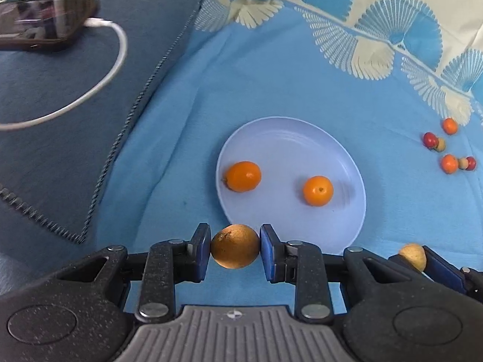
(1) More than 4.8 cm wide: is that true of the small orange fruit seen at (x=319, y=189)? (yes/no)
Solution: no
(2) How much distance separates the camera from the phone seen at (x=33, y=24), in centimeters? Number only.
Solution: 17.2
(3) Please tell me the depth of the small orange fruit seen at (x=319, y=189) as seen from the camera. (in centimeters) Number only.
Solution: 30.9
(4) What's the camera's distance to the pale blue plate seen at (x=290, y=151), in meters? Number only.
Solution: 0.356
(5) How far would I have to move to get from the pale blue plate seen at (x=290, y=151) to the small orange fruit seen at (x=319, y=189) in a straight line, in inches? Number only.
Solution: 2.8
